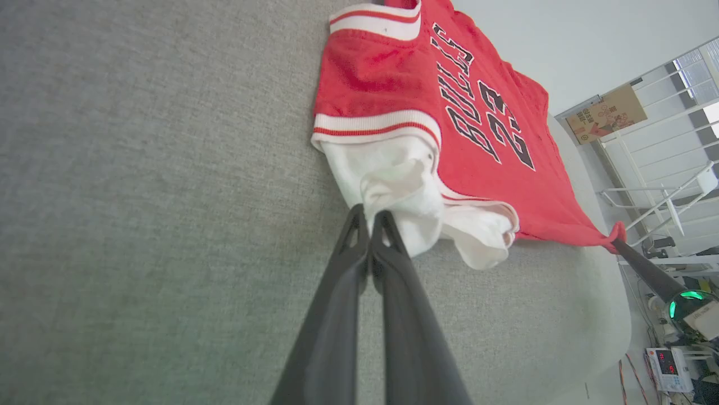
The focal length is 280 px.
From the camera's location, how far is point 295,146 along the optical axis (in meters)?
0.14

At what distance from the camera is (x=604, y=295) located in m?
0.38

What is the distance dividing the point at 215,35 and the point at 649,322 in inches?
125.82

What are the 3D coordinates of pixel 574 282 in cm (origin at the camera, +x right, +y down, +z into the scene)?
(25.4, 10.5, 31.6)

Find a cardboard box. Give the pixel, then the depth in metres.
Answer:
(604, 116), 2.237 metres

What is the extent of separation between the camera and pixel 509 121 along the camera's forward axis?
1.041 ft

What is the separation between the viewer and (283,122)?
137 mm

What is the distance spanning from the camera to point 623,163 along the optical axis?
2776 millimetres

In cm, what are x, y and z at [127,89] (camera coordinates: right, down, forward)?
(-8.9, -4.0, 10.2)

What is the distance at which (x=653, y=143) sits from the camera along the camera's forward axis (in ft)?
8.41

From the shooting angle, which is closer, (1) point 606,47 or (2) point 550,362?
(2) point 550,362

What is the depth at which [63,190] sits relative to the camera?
85 millimetres

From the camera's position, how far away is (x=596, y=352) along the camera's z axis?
13.02 inches

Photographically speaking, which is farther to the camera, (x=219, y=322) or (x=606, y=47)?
(x=606, y=47)

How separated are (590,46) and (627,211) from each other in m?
2.46

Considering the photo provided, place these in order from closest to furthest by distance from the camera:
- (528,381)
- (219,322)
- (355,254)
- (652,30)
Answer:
(355,254)
(219,322)
(528,381)
(652,30)

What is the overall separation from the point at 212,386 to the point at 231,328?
0.069 ft

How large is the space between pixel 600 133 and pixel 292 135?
10.171 ft
